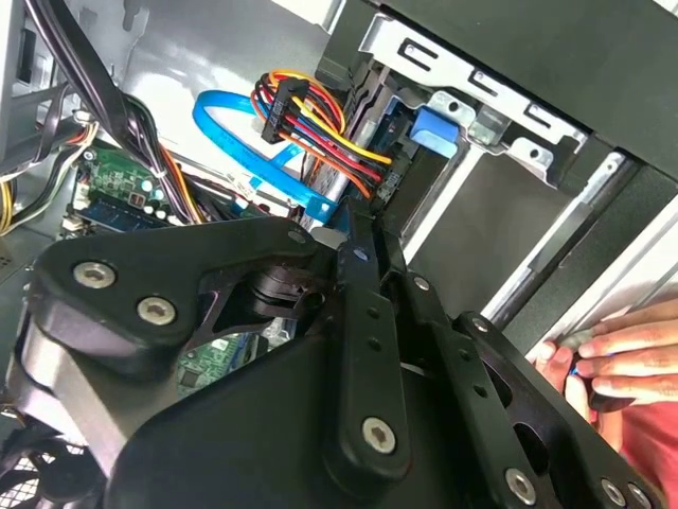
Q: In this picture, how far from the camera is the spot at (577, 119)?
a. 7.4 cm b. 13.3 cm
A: b.
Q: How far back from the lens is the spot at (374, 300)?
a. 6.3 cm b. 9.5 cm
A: b.
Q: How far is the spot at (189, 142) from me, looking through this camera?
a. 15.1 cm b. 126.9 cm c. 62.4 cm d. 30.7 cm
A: d.
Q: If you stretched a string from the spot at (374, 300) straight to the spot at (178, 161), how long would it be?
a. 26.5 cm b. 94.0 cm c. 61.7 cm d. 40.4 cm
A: a.
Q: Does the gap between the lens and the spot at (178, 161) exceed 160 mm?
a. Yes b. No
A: a.
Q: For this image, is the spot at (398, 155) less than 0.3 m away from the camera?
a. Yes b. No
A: a.
